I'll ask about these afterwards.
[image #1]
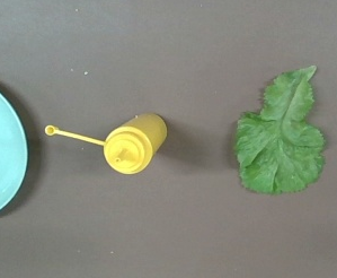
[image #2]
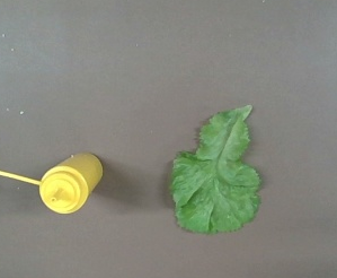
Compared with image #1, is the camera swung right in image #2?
yes
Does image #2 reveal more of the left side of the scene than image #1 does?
no
